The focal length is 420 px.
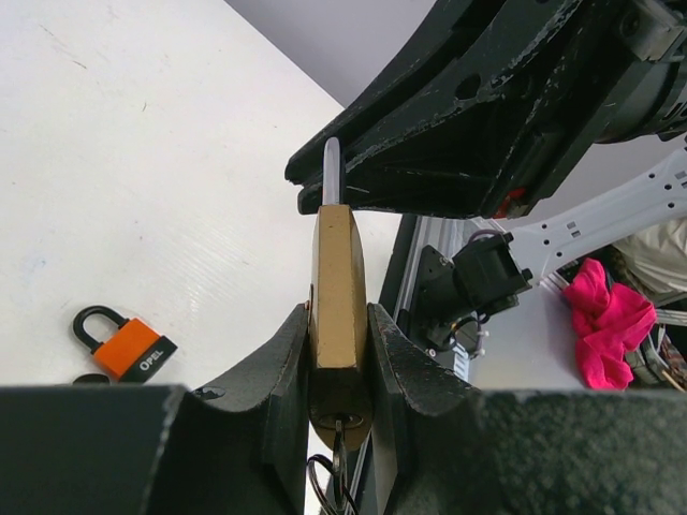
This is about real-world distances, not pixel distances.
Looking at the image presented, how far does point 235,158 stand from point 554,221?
0.368m

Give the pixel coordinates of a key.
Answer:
(338, 452)

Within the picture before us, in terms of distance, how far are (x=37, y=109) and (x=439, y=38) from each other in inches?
15.08

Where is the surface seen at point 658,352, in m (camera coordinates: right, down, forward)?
(1.718, 0.485, 2.292)

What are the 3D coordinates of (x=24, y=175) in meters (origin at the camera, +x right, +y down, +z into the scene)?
(-0.263, -0.072, 0.340)

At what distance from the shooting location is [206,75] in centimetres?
52.6

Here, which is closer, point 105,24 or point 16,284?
point 16,284

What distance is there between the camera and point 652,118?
6.46 inches

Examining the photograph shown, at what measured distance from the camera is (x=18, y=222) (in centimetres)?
32.2

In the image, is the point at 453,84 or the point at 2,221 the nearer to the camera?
the point at 453,84

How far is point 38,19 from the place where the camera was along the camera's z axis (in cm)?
41.4

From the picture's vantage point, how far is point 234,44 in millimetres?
590

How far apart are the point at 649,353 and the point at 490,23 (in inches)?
106.54

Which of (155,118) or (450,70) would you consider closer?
(450,70)

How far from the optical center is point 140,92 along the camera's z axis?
450mm

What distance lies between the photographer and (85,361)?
0.308 meters

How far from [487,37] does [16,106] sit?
40.6cm

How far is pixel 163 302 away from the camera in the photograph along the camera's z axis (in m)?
0.365
